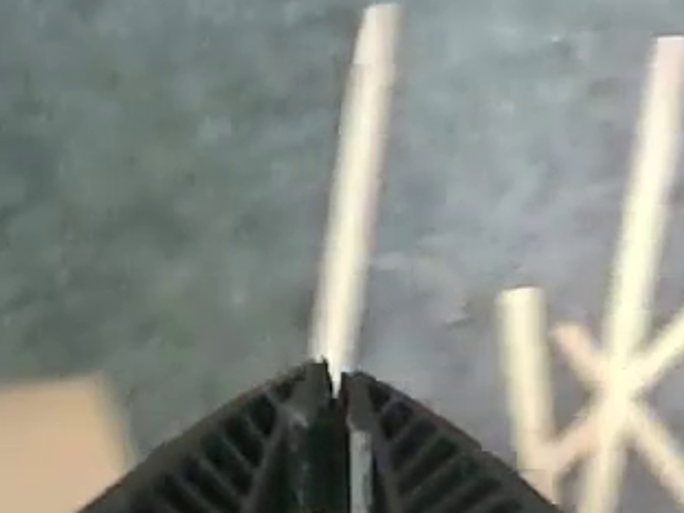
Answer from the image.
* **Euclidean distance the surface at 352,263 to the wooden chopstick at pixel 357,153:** 2 centimeters
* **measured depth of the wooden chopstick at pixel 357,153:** 20 centimeters
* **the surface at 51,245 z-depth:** 19 centimeters
